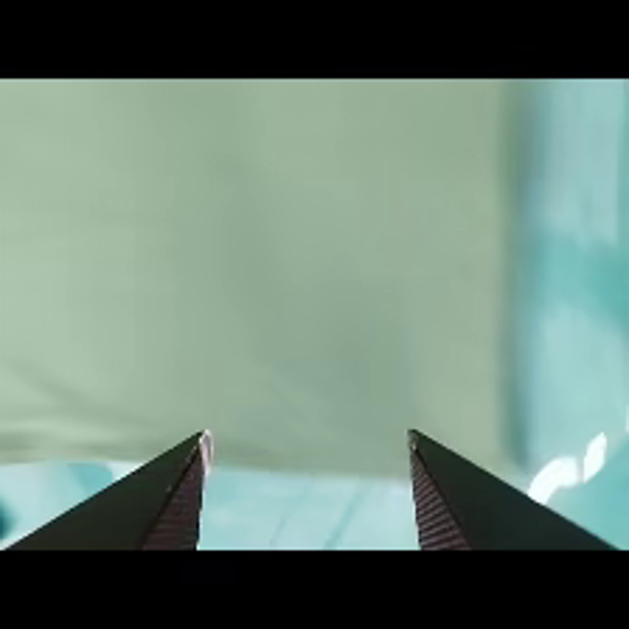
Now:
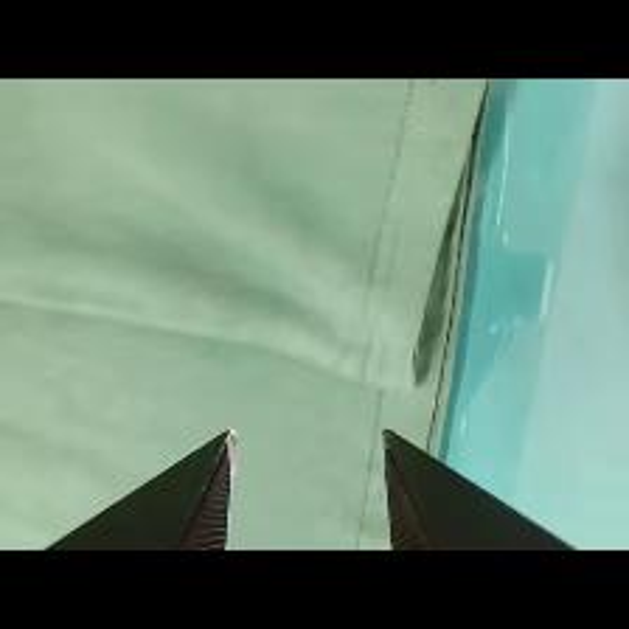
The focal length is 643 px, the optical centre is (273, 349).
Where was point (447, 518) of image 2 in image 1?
on the gripper
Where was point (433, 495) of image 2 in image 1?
on the gripper
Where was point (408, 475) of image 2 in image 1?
on the gripper
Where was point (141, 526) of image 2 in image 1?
on the gripper
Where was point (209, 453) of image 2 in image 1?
on the gripper
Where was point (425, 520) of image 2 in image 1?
on the gripper
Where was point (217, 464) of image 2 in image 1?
on the gripper
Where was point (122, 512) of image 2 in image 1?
on the gripper
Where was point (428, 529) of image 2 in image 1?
on the gripper
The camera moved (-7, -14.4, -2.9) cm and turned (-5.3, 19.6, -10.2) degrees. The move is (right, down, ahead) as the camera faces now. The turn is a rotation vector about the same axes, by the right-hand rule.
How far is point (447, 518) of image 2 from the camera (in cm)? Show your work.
In image 1: it moves with the camera, so can't triangulate
Depth ≈ 12.0 cm
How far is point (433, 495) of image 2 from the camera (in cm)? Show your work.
In image 1: it moves with the camera, so can't triangulate
Depth ≈ 12.8 cm
